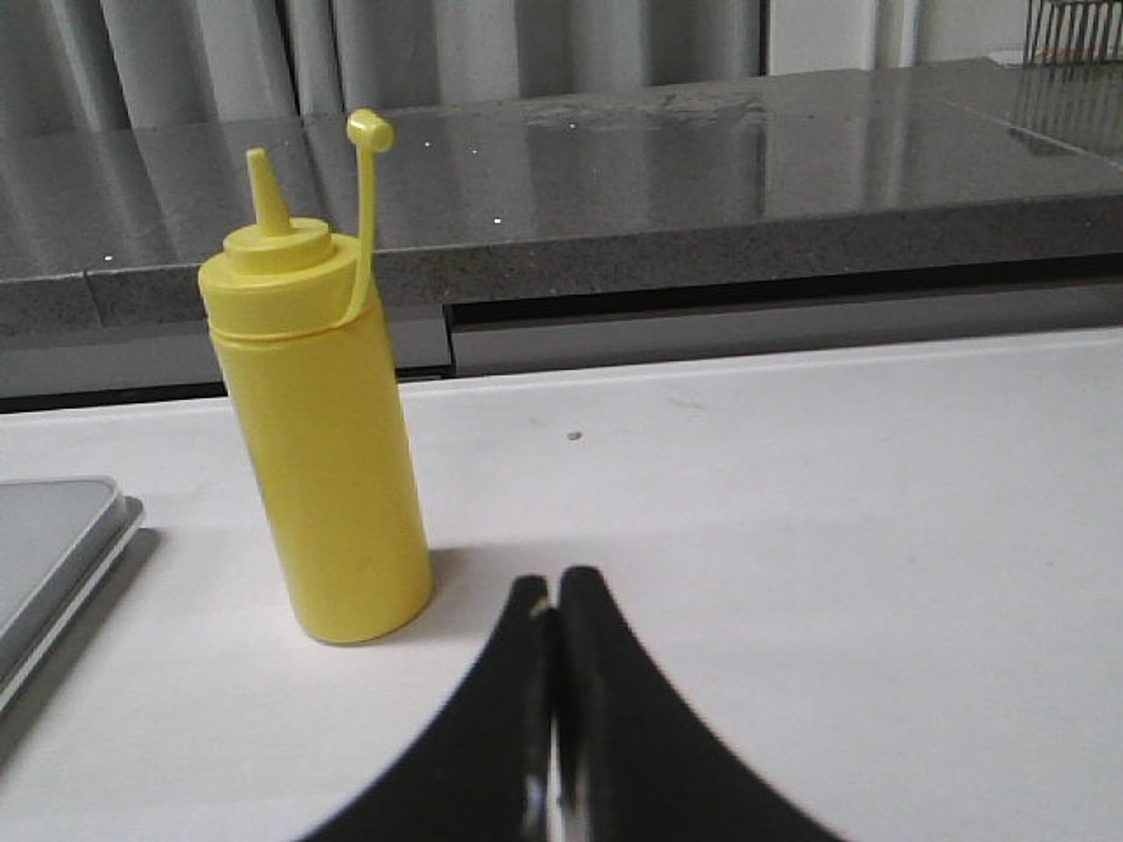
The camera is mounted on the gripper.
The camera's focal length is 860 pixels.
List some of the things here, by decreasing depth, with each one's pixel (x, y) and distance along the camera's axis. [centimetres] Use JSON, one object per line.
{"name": "gray tray", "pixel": [58, 537], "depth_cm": 40.0}
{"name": "yellow squeeze bottle", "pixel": [299, 335], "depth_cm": 30.5}

